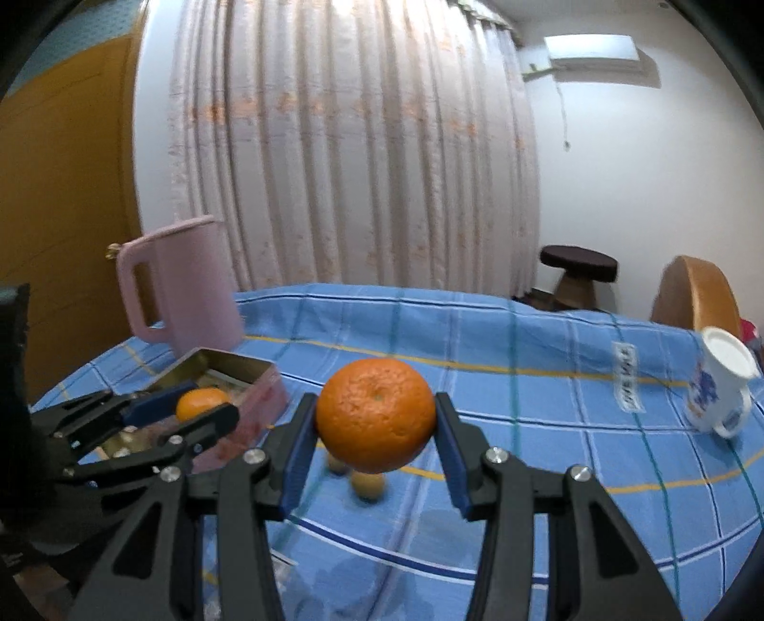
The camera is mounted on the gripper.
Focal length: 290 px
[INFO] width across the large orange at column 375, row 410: 4.4 cm
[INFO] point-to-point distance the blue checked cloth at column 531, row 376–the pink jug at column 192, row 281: 46.9 cm
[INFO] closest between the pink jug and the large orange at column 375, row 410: the large orange
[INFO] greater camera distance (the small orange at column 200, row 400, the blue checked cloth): the blue checked cloth
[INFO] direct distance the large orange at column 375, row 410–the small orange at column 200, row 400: 11.9 cm
